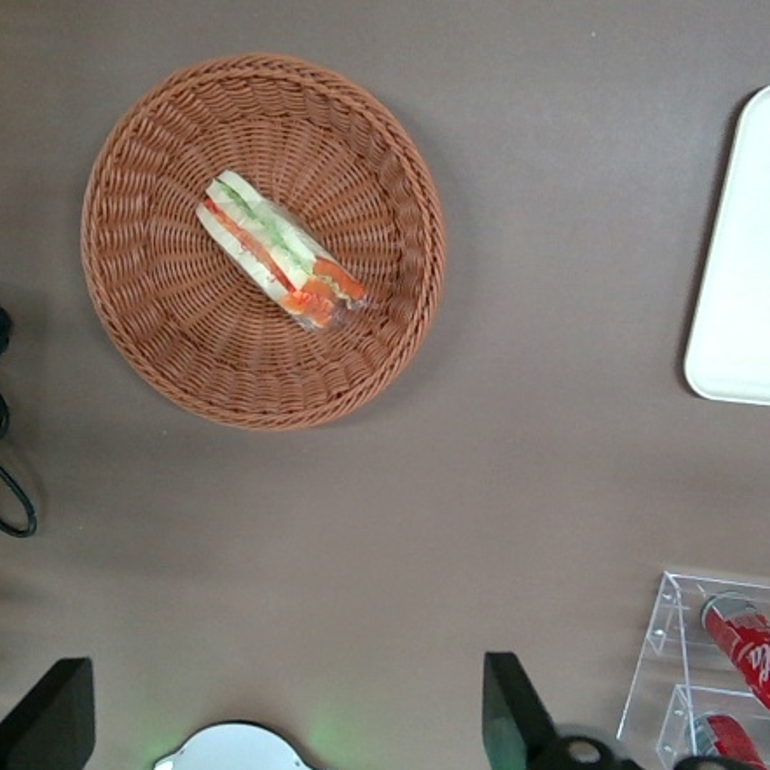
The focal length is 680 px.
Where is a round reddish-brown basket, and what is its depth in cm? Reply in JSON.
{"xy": [170, 332], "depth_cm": 59.8}
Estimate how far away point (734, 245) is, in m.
0.58
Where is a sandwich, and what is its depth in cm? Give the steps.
Pixel: (280, 254)
Opposite edges: (253, 279), (301, 228)
Size in the image = √((301 − 253)² + (279 − 228)²) = 70 px
Real size ≈ 5.1 cm
Distance = focal length × real size / size in the image = 680 × 5.1 / 70 = 49.5 cm
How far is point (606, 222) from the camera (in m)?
0.58
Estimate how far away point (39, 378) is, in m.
0.63
